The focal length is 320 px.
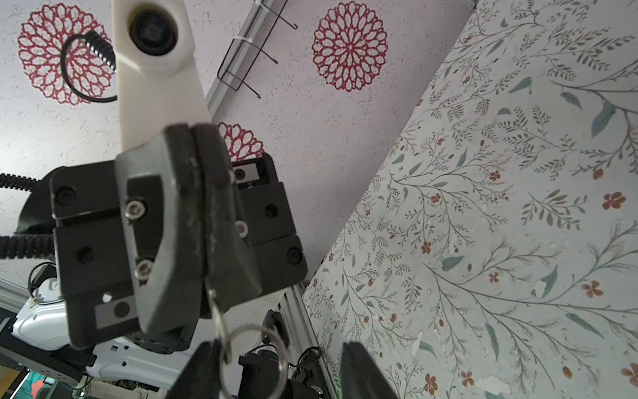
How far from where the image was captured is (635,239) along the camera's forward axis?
30.0cm

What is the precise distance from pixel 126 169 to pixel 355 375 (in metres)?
0.101

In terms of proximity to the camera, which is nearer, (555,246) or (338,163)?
(555,246)

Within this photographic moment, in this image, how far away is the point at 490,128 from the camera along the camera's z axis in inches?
19.01

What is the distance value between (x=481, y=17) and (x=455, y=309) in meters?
0.515

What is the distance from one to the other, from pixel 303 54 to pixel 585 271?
1.826 feet

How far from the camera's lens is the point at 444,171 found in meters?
0.522

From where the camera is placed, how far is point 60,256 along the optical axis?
0.118 meters

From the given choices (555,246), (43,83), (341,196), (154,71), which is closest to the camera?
(154,71)

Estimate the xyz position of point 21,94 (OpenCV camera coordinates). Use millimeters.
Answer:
(-559, -185, 525)

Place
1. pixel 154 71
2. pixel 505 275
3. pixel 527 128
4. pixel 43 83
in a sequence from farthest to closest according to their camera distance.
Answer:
pixel 43 83, pixel 527 128, pixel 505 275, pixel 154 71

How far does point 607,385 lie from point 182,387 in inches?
13.06

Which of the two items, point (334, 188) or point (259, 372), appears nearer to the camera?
point (259, 372)

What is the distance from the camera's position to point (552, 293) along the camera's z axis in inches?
13.05

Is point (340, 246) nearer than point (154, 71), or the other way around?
point (154, 71)

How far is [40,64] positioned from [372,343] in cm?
73.4

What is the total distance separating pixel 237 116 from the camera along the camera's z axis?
655 mm

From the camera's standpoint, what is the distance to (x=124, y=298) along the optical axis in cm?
13.0

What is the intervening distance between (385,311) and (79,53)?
0.685 m

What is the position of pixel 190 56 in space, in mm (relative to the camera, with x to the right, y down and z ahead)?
(-65, -67, 149)

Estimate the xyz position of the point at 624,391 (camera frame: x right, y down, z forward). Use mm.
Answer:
(218, 128, 268)

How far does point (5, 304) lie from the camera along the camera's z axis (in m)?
0.627

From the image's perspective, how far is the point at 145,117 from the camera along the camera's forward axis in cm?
14.2
